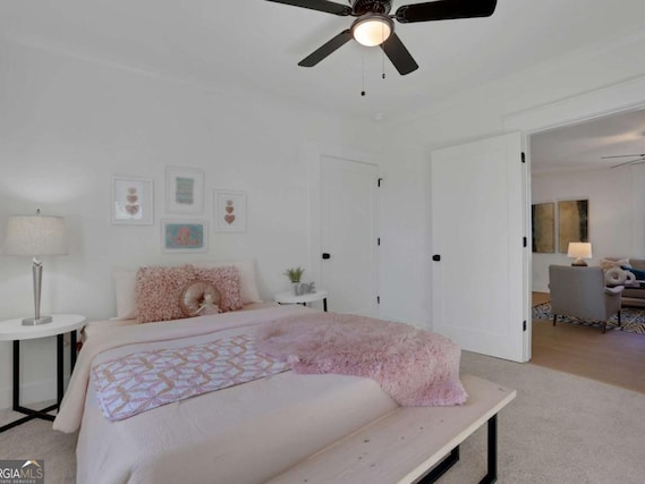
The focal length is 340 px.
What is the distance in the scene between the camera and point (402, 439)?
4.21 feet

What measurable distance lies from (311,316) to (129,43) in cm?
236

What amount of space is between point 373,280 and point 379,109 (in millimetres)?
2056

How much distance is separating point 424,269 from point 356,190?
1.25m

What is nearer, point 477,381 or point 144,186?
point 477,381

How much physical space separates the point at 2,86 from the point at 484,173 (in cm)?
387

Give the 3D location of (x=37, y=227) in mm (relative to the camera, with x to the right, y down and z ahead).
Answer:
(-1770, -92, 2218)

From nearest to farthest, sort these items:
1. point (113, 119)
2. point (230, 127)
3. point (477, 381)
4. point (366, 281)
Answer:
point (477, 381), point (113, 119), point (230, 127), point (366, 281)

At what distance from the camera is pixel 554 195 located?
6920mm

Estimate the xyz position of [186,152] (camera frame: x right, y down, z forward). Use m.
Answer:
(-1.20, -0.79, 3.10)

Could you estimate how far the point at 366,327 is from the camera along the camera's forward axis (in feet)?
6.77

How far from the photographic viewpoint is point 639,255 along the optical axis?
19.2 ft

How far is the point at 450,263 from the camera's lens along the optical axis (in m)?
3.61

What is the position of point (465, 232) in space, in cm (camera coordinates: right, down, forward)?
(147, -9, 348)

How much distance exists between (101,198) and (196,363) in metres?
1.86

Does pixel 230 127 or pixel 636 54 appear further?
pixel 230 127

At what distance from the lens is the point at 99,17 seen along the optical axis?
228 centimetres

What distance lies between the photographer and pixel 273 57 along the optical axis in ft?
9.04

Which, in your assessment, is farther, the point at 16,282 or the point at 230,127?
the point at 230,127

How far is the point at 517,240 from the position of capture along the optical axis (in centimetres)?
307

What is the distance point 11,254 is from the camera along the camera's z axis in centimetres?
216

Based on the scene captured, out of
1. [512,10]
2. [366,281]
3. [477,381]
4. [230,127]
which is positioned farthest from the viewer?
[366,281]

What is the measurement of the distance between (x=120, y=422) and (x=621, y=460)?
2306 mm
